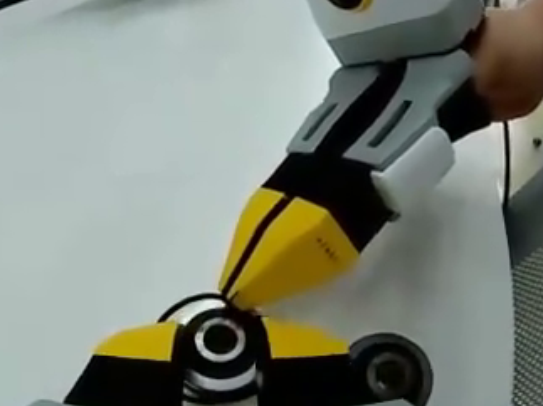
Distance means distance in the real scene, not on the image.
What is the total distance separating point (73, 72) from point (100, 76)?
4.4 centimetres

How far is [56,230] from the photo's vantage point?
0.182 meters

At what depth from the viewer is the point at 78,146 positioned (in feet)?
0.794

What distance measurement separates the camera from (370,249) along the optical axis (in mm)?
193

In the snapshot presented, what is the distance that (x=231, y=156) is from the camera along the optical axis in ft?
0.803

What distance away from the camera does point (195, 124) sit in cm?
27.2

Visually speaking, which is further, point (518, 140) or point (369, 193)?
point (518, 140)

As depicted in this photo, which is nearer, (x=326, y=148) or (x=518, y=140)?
(x=326, y=148)

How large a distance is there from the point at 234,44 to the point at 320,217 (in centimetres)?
36.9

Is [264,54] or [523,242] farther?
[264,54]

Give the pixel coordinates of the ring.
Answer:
(184,311)

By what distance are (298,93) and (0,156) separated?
27.2 cm

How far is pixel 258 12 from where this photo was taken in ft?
1.809

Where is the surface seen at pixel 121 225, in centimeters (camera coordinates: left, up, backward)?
(8.5, -1.4, -19.1)

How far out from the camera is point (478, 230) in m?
0.207

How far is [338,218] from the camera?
119 mm

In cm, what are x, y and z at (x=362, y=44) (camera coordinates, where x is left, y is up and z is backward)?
(-4.4, 7.3, -15.2)

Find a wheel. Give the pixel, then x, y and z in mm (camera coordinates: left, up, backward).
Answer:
(221, 364), at (17, -61, -121)

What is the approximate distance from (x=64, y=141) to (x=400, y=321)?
0.869 feet
